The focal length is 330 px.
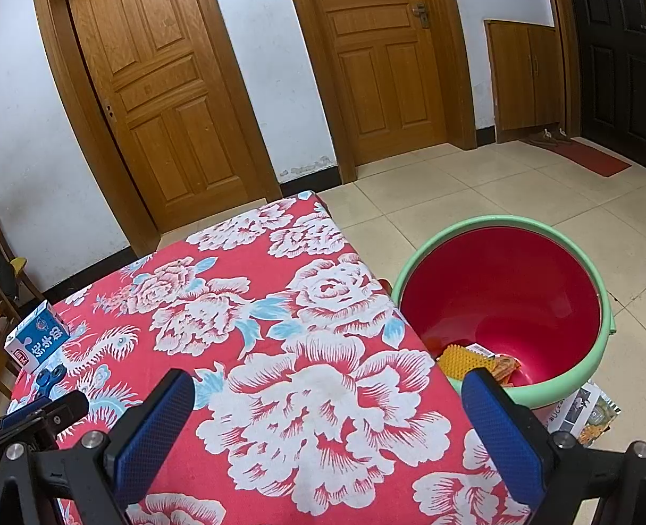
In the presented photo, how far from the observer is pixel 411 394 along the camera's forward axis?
0.205 metres

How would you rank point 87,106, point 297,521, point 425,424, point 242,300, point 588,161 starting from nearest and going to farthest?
point 297,521 < point 425,424 < point 242,300 < point 87,106 < point 588,161

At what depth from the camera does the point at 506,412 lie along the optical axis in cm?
7.5

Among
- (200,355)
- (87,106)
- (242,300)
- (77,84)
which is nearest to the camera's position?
(200,355)

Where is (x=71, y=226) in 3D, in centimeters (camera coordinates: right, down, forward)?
(-156.0, -24.4, 158.0)

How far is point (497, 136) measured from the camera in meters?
1.930

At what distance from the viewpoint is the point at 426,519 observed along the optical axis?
0.134 metres

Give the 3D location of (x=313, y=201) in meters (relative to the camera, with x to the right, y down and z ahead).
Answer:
(-0.015, -0.093, 0.495)

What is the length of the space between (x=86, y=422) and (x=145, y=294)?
0.208 metres

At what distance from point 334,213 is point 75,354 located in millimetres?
1409

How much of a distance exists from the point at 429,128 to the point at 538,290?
77.88 inches

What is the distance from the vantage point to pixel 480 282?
0.419 m

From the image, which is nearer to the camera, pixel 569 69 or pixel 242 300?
pixel 242 300

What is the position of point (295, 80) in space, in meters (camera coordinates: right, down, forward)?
(-0.146, -0.955, 1.518)

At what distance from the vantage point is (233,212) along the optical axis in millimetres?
1978

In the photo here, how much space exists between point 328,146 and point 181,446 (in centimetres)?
175.6

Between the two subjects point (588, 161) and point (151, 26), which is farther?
point (588, 161)

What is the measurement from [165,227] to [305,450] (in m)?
2.155

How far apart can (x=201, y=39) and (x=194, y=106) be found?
0.410 meters

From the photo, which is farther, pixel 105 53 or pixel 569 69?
pixel 569 69

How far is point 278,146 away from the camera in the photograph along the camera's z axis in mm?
1701

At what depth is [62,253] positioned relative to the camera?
164.1 cm

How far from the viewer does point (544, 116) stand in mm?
1866
